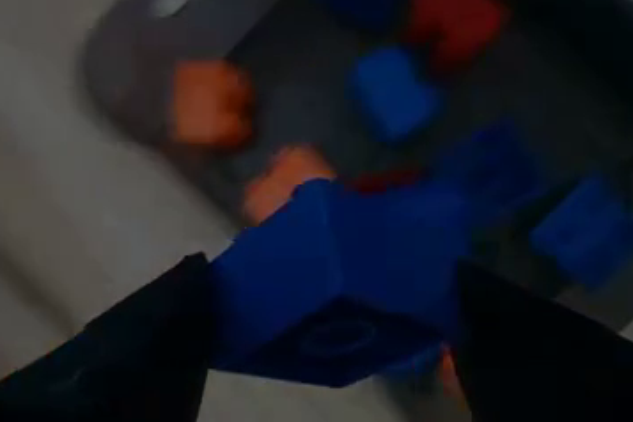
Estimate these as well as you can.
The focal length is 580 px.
Prompt: Which way should the wrist shift in the image, left or right, to go from hovering above the small wooden block @ column 298, row 165 to hovering above the red block @ column 456, row 18?
Response: right

Prompt: Which side of the red block @ column 456, row 18 needs a block so the small blue brick @ column 589, row 233 can't slide sideways into it, left or right, from the camera's view?
Response: right

Prompt: If sunlight bounced off a mirror at the small wooden block @ column 298, row 165 and landed on the small blue brick @ column 589, row 233, which way in the frame would the reflected light travel, left or right?
Response: right

